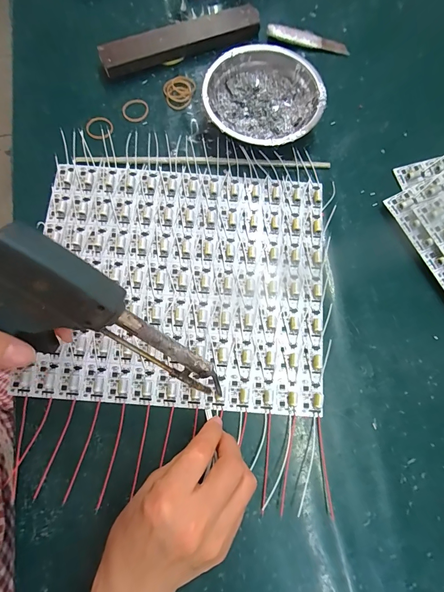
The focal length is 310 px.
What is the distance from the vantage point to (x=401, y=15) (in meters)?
0.394

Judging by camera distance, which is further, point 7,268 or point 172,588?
point 172,588

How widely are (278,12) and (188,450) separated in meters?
0.516

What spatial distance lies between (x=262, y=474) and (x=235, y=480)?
0.219ft

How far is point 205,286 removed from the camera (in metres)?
0.306

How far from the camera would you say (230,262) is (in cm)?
31.9

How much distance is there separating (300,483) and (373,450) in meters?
0.073

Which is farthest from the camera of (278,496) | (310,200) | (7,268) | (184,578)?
(310,200)

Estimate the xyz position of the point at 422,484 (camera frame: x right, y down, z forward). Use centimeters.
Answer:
(17.7, 16.6, 27.3)

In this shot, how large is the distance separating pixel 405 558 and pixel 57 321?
33.4cm

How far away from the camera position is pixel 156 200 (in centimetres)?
33.3

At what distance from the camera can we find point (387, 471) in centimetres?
27.6

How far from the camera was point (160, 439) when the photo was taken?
0.907 ft

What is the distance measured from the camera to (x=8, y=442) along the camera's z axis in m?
0.318

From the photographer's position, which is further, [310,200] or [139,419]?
[310,200]

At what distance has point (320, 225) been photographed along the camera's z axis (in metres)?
0.327

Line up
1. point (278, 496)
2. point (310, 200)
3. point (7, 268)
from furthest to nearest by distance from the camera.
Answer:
1. point (310, 200)
2. point (278, 496)
3. point (7, 268)

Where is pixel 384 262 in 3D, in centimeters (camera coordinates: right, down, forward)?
(16.6, -3.4, 31.7)

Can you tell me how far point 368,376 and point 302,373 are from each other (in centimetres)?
6.3

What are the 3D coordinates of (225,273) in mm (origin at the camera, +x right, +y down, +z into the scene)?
(4, -23, 316)

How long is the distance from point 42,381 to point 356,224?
0.351 metres

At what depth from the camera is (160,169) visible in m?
0.342

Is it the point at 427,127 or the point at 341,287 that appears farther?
the point at 427,127
